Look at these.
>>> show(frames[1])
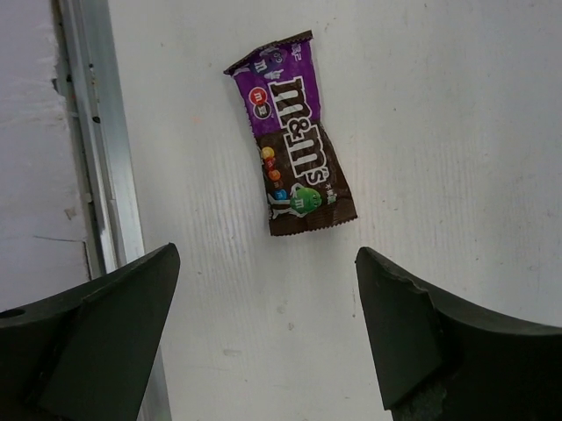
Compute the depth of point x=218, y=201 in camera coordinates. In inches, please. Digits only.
10.1

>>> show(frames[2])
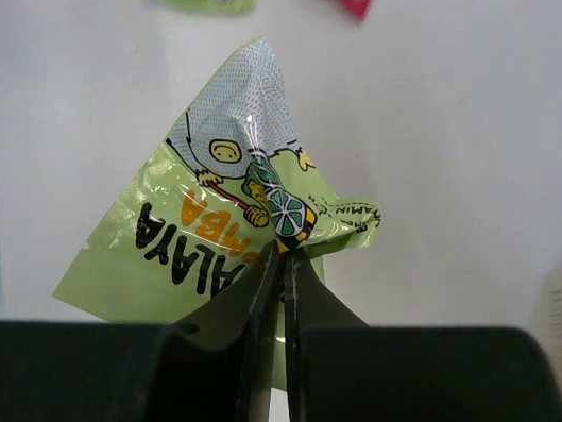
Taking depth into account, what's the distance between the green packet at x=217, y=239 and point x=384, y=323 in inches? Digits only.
10.0

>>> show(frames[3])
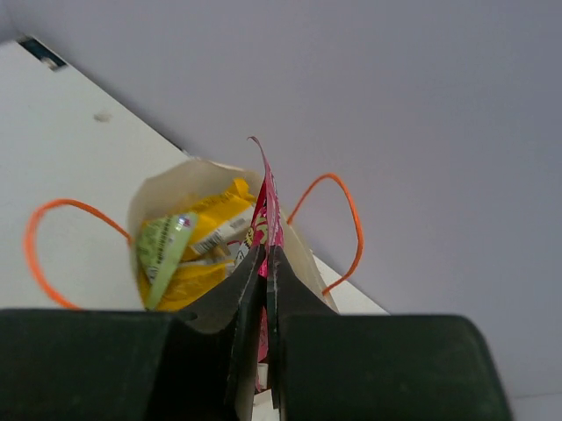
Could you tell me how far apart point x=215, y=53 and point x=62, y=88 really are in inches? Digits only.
15.8

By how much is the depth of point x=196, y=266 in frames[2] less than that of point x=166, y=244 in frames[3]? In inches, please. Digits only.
6.5

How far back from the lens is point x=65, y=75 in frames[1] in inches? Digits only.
10.1

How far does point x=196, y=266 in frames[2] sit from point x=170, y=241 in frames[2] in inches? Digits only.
0.5

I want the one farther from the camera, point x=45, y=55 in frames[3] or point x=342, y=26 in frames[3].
point x=45, y=55 in frames[3]

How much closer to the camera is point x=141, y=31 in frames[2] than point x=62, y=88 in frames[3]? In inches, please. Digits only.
11.2

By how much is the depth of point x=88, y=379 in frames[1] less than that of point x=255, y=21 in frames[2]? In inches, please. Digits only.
12.5

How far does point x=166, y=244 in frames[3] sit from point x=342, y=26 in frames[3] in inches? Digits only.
11.2

